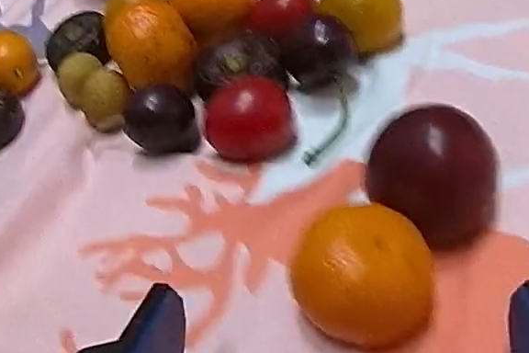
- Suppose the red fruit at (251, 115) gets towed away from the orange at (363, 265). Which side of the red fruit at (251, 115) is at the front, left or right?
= left
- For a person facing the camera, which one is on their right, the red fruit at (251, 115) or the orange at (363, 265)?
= the red fruit
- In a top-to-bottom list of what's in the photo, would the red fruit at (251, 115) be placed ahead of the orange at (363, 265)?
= yes
